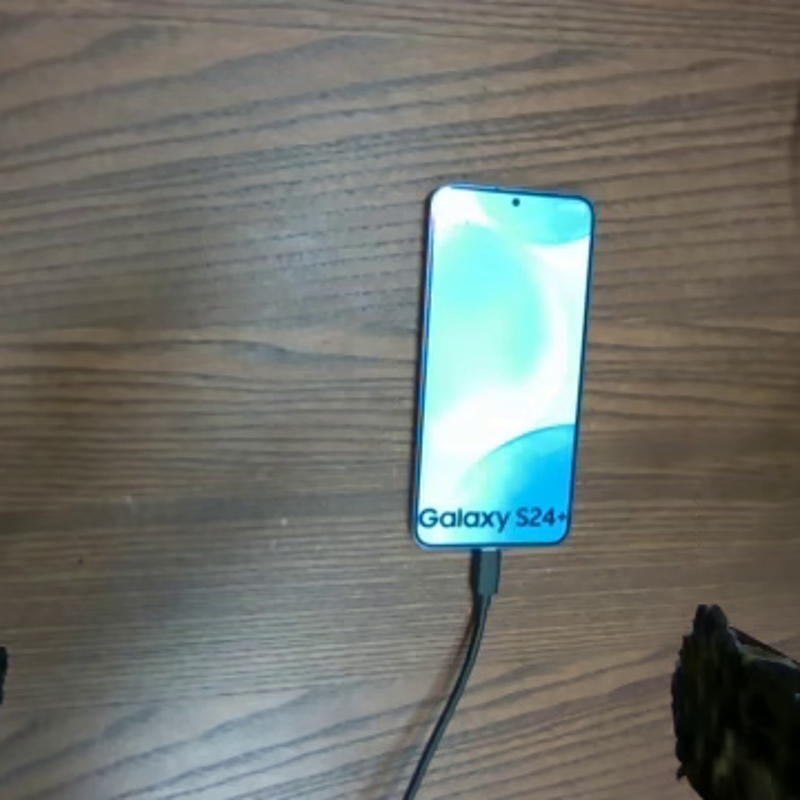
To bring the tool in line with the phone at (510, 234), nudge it right.
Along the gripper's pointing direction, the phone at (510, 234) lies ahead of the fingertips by 24 centimeters.
